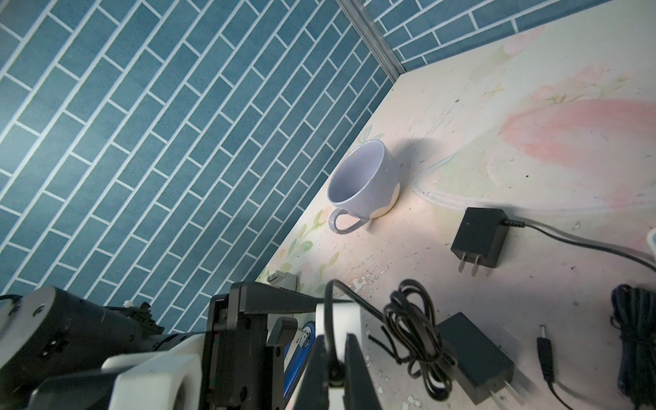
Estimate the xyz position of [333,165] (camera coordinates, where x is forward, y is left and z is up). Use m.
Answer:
(0.701, -0.001, 0.137)

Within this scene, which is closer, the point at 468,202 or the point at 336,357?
the point at 336,357

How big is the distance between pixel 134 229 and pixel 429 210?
2.142 ft

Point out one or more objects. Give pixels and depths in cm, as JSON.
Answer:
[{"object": "black power adapter", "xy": [479, 241], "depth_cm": 22.2}]

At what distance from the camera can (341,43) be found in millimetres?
615

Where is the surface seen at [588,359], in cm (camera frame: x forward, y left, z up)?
(15.4, -17.1, -9.1)

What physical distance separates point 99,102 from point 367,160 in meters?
0.551

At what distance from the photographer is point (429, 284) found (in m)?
0.264

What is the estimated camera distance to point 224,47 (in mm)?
520

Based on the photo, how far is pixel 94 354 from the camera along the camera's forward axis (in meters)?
0.146

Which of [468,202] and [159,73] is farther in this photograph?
[159,73]

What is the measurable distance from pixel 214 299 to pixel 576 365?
25.8cm

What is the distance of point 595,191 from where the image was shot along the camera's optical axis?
198mm

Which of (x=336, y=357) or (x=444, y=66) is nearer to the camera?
(x=336, y=357)

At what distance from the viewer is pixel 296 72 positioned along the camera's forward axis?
0.592 m

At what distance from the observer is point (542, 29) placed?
0.342 m

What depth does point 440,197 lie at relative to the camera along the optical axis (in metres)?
0.318

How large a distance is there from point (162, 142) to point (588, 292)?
70.9 cm
